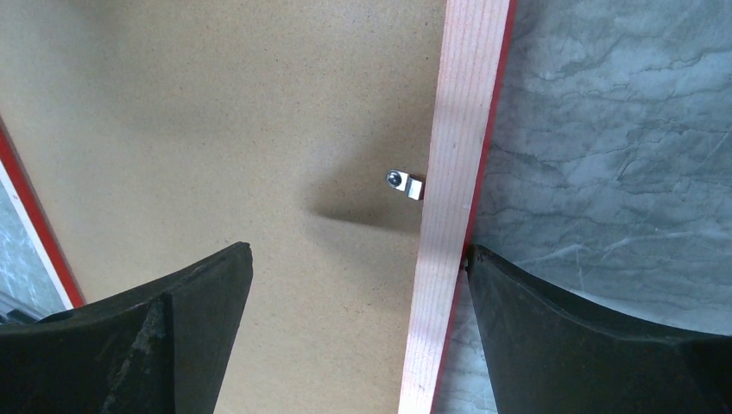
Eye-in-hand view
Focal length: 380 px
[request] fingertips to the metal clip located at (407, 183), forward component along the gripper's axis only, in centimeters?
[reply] Approx. 1.7 cm.
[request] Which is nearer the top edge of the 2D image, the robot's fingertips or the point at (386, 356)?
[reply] The robot's fingertips are nearer the top of the 2D image than the point at (386, 356).
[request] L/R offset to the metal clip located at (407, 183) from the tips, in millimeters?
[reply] Close to 19 mm to the right.
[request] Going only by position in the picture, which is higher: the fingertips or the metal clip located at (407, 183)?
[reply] In the picture, the metal clip located at (407, 183) appears higher than the fingertips.
